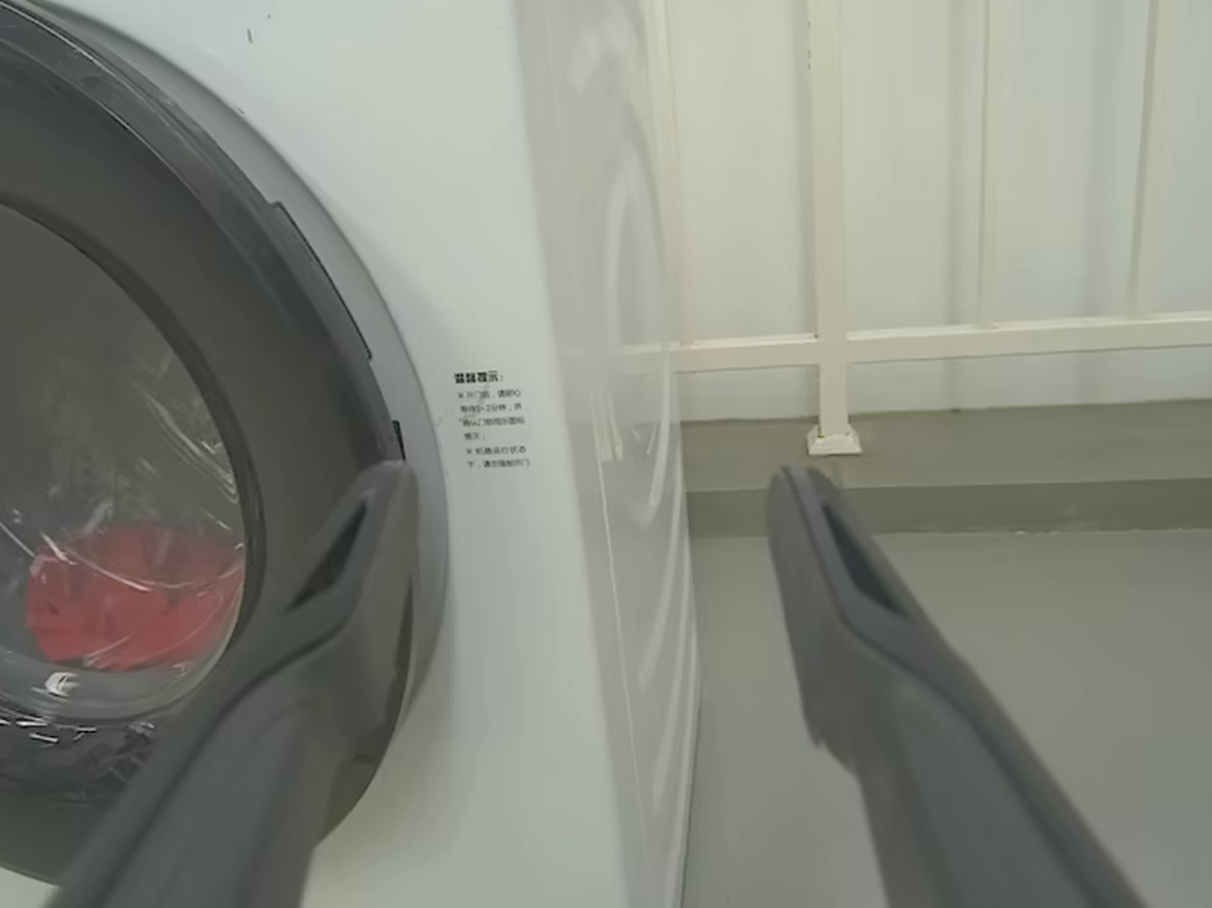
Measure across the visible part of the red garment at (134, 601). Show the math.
Physical size ≈ 9.2 cm
Edges: (134, 525), (134, 668)
Apparent size = 668 - 525 = 143 px
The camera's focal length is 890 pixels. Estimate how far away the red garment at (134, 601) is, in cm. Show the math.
Distance = focal length * physical size / apparent size = 890 * 9.2 / 143 = 57.3 cm
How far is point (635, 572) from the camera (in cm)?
53.7
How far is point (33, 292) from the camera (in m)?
0.480
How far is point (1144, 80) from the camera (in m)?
1.139
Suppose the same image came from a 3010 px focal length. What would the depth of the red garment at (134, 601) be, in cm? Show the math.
Distance = focal length * physical size / apparent size = 3010 * 9.2 / 143 = 193.7 cm
